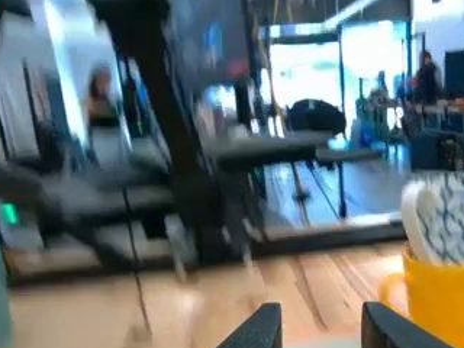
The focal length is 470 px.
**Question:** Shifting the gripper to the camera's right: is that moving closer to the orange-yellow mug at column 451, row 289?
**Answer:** yes

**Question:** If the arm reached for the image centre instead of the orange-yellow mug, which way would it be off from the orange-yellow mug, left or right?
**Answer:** left

